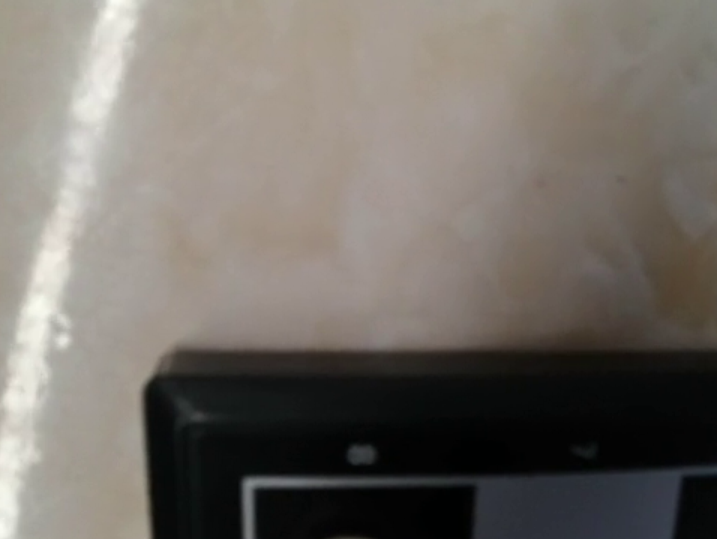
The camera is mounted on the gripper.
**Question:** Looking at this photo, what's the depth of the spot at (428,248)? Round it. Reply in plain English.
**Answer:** 5 in, roughly.

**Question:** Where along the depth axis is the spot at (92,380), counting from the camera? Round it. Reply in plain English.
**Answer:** About 5 in.

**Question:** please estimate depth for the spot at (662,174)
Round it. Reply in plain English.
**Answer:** Maybe 5 in.

